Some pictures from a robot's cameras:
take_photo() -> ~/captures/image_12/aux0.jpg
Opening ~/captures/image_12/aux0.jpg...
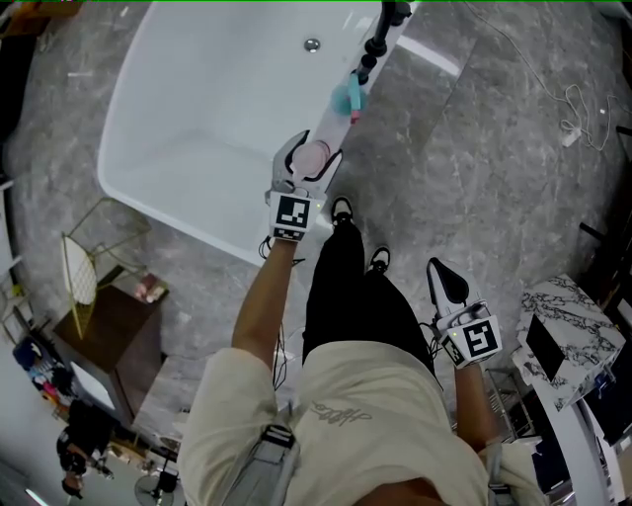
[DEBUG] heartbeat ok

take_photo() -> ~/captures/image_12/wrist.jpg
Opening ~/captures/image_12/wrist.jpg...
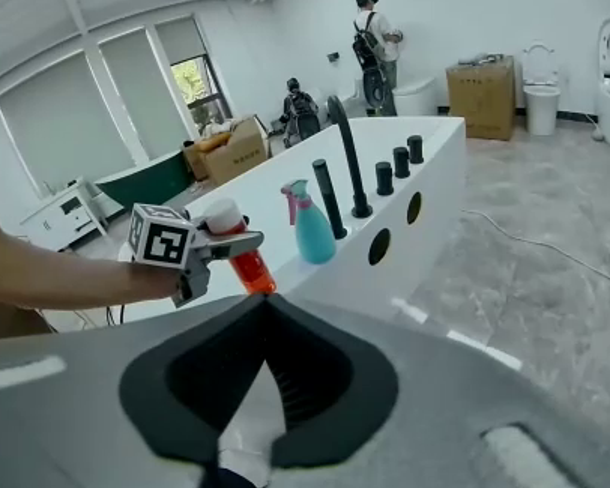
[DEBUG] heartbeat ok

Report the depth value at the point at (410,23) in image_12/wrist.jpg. approximately 5.8 feet
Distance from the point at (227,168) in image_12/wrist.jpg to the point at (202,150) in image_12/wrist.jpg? approximately 1.2 feet
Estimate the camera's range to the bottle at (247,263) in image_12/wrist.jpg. approximately 1.3 feet
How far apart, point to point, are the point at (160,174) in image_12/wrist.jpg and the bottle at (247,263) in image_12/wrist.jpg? approximately 9.2 feet
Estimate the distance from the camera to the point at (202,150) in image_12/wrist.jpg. approximately 7.2 feet
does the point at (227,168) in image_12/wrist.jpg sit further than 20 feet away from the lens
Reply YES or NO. NO
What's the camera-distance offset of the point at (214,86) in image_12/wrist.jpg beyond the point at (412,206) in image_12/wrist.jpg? approximately 7.3 feet
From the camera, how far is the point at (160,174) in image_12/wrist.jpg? approximately 7.9 feet
